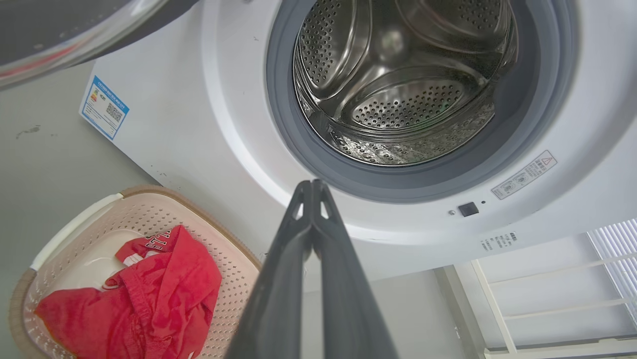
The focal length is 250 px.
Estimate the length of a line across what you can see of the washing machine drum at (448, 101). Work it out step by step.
Physical size ~ 34.4 cm
Opposite edges: (270, 101), (561, 101)
Size in the image = 561 - 270 = 291 px
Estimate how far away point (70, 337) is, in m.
0.296
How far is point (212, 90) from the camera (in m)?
0.339
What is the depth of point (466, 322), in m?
1.521
